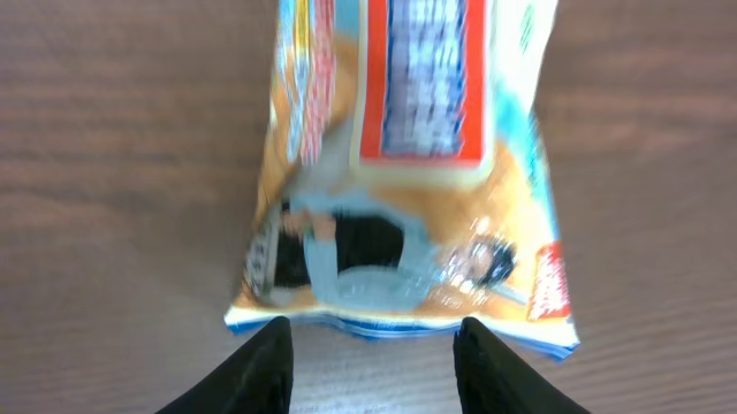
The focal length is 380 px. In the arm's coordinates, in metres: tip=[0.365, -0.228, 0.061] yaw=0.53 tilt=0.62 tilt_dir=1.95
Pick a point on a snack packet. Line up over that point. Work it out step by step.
Snack packet: at (405, 243)
Where the gripper would land: (357, 318)
Gap right in the image ≈ 0.016 m
Gap up in the image ≈ 0.027 m
Image right, in the arm's axes = (cos(yaw), sin(yaw)) = (cos(0.53), sin(0.53)) = (0.863, 0.506)
Image up, in the arm's axes = (-sin(yaw), cos(yaw)) = (-0.506, 0.863)
Move = gap right × image right + gap up × image up = 0.016 × (0.863, 0.506) + 0.027 × (-0.506, 0.863) = (0.000, 0.031) m
Target = tip + move = (0.365, -0.228) + (0.000, 0.031) = (0.365, -0.197) m
Distance to move = √(0.000² + 0.031²) = 0.031 m
Already lined up (within 0.02 m)? 0.031 ≥ 0.02, so no
